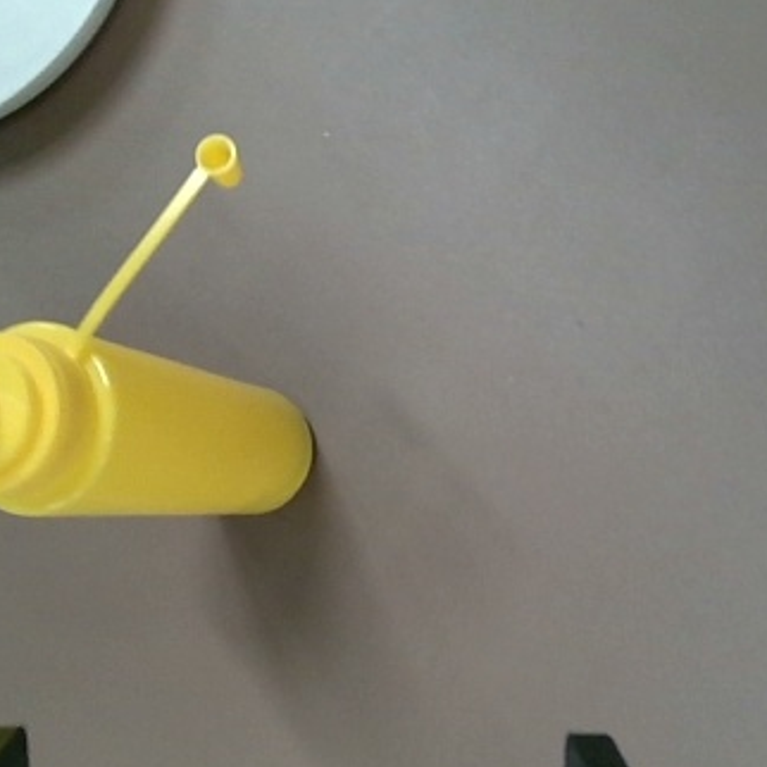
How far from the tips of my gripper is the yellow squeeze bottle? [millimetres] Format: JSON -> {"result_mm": 94}
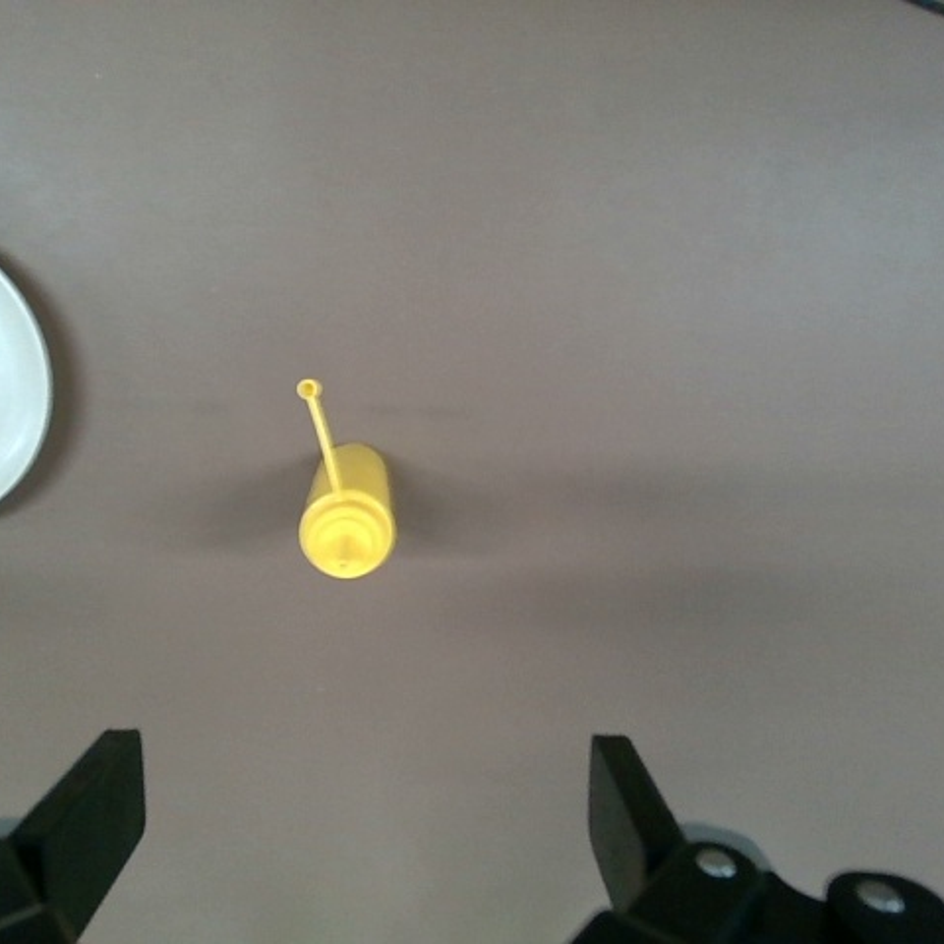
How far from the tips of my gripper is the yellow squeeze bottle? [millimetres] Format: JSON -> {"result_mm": 217}
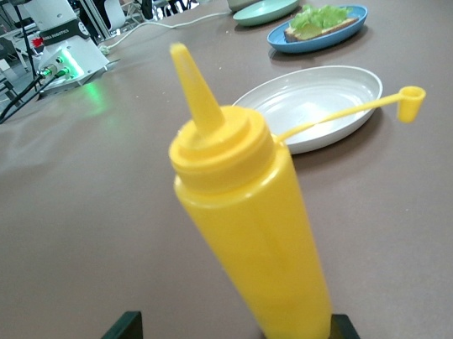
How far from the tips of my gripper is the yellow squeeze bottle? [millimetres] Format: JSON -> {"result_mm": 86}
